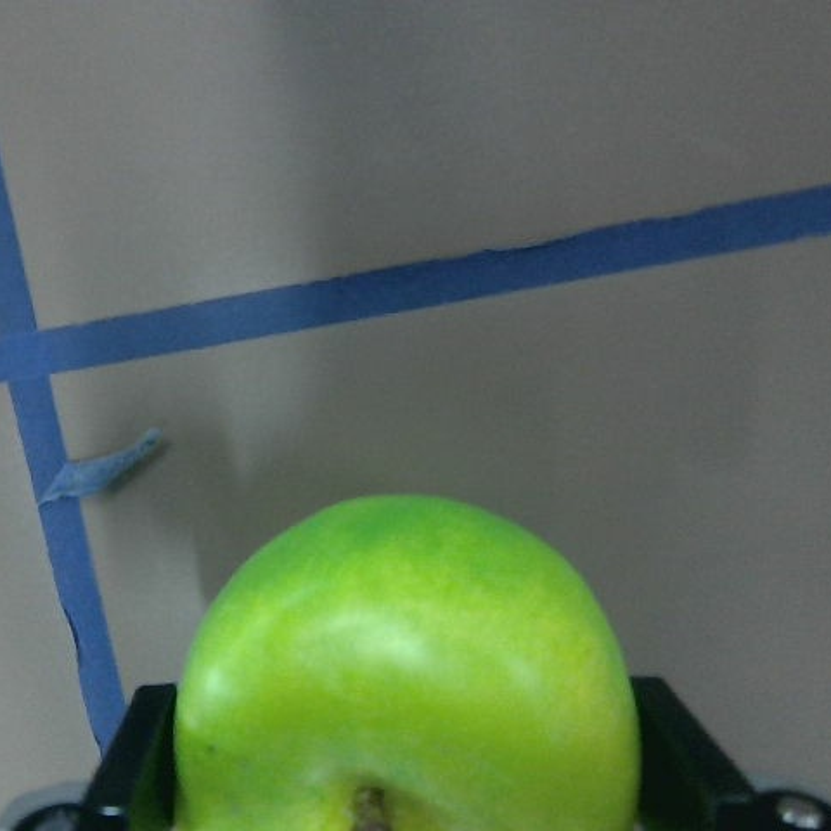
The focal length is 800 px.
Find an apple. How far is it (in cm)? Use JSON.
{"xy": [407, 667], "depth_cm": 11.9}
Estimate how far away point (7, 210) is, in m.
0.17
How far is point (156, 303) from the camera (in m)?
0.17
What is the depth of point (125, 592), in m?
0.18
